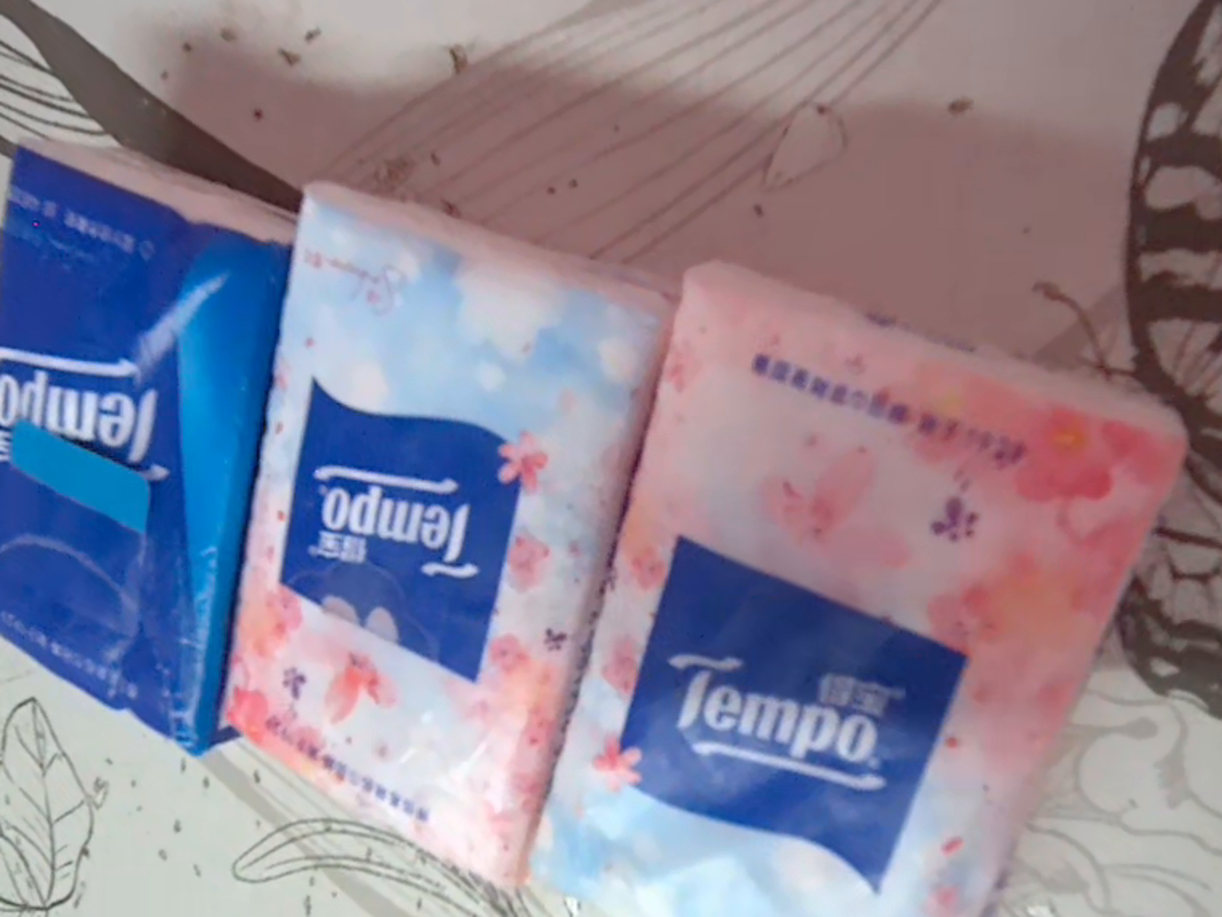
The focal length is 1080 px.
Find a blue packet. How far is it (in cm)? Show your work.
Location: (146, 265)
Edges: (80, 687), (157, 166)
Size in pixels = sqrt((157 - 80)**2 + (687 - 166)**2) = 527 px
Physical size ~ 7.4 cm
Distance from the camera = focal length * physical size / size in pixels = 1080 * 7.4 / 527 = 15.2 cm
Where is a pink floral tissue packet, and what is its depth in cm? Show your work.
Location: (896, 500)
Edges: (615, 565), (1051, 750)
Size in pixels = sqrt((1051 - 615)**2 + (750 - 565)**2) = 474 px
Physical size ~ 5.0 cm
Distance from the camera = focal length * physical size / size in pixels = 1080 * 5.0 / 474 = 11.4 cm
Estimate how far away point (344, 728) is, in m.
0.146
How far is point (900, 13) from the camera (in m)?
0.130
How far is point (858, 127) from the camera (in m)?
0.134
